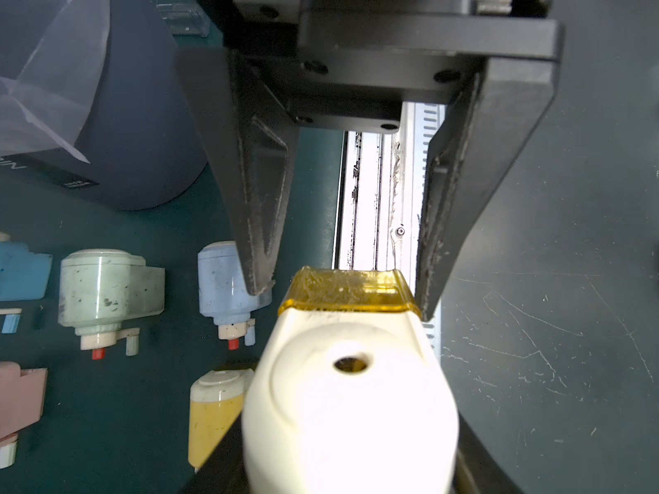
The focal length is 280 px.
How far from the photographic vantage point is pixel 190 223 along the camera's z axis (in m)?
0.352

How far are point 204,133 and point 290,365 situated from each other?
7.1cm

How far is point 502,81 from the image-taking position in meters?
0.066

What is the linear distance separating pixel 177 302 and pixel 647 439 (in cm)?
56.5

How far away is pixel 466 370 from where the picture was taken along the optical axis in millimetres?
318

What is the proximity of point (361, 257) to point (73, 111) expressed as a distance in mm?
273

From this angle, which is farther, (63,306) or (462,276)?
(462,276)

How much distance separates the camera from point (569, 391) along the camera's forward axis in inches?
12.28

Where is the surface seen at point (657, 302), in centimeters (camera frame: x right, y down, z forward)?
(41.0, 6.5, 32.3)

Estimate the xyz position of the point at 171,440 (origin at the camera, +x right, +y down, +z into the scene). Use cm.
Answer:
(-17.1, 19.7, 31.8)

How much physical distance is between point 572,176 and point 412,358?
1.415ft

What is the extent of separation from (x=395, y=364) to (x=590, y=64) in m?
0.547

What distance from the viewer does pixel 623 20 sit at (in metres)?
0.377

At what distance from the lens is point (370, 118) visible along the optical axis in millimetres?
117

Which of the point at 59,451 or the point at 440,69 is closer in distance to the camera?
the point at 440,69

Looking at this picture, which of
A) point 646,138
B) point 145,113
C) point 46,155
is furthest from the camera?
point 646,138

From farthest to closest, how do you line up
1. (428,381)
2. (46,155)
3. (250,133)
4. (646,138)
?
(646,138) > (46,155) > (250,133) > (428,381)

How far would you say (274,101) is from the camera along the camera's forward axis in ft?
0.350

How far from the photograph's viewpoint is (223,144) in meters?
0.090

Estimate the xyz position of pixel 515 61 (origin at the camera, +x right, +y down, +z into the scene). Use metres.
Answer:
(0.046, -0.043, 0.064)

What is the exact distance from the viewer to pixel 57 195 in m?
0.361

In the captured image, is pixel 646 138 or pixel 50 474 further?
pixel 646 138

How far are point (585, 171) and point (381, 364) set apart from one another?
45.4 cm
